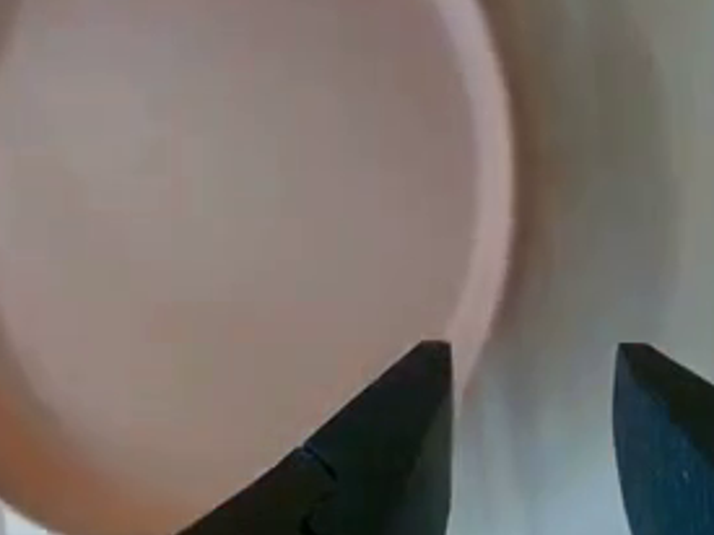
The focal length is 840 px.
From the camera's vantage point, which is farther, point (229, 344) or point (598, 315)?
point (229, 344)

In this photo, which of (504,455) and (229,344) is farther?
(229,344)

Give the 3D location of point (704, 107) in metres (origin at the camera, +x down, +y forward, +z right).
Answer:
(-0.034, 0.172, 0.075)

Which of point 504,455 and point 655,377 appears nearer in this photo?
point 655,377

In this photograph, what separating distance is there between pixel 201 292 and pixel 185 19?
0.229ft

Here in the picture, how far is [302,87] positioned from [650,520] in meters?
0.146

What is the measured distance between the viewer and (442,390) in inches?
3.49

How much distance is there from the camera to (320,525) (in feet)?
0.202

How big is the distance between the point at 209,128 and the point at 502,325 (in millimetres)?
90

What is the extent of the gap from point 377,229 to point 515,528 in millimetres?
78

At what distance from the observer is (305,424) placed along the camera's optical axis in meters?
0.216

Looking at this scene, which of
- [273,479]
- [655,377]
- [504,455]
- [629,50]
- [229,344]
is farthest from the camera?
[229,344]

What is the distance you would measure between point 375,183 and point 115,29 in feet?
0.272

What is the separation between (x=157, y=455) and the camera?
0.767 ft

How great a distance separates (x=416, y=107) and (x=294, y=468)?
13.8cm

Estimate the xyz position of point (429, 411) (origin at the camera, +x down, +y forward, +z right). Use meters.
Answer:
(0.014, 0.082, 0.007)

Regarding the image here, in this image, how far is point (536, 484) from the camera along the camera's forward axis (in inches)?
7.67

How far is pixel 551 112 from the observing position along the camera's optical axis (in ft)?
0.608

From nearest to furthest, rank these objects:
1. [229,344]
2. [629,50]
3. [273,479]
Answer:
[273,479] → [629,50] → [229,344]

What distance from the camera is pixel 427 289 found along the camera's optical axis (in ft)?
0.655

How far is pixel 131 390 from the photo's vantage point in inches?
9.28

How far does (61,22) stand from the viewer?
23.3 cm

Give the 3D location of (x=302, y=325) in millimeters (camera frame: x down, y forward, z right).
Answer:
(14, 214, -13)
